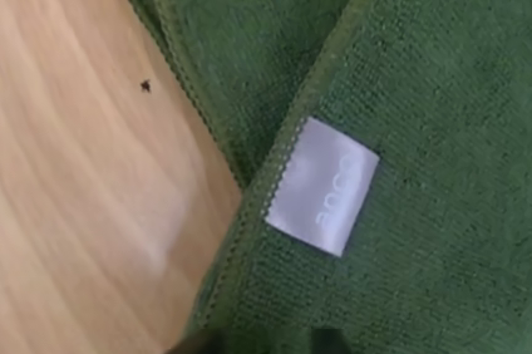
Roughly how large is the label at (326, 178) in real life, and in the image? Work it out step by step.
True size ≈ 3.2 cm
Edges: (300, 240), (345, 135)
Size in the image = √((345 − 300)² + (240 − 135)²) = 114 px
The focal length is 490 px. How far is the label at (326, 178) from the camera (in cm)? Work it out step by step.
Distance = focal length × true size / size in the image = 490 × 3.2 / 114 = 13.8 cm
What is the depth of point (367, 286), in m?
0.149
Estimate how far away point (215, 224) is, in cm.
15.5
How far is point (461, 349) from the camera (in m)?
0.168
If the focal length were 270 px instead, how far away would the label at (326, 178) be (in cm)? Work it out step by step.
Distance = focal length × true size / size in the image = 270 × 3.2 / 114 = 7.6 cm
